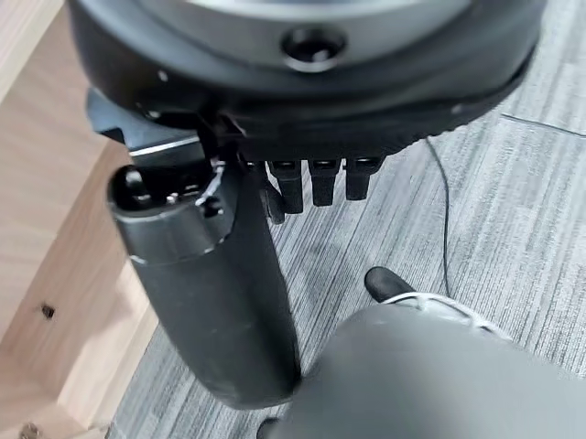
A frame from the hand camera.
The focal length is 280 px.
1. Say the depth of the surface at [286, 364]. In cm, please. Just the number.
8.9
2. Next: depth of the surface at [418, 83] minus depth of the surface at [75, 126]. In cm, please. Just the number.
-41.7
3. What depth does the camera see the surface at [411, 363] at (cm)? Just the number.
8.2
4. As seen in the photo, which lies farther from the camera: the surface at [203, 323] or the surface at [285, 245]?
surface at [285, 245]
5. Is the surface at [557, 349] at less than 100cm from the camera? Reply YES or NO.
YES
